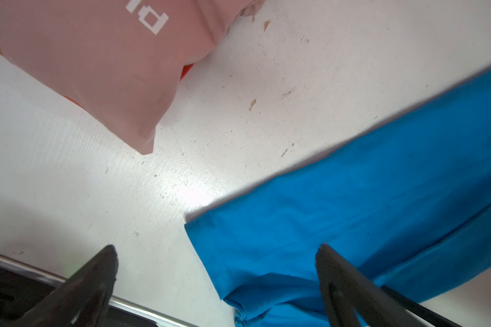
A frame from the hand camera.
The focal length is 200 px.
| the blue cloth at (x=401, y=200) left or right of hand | right |
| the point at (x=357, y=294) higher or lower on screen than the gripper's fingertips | lower |
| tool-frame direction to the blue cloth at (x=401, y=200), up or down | down |
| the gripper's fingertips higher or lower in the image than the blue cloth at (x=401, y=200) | lower |
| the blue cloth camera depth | 22.9cm |
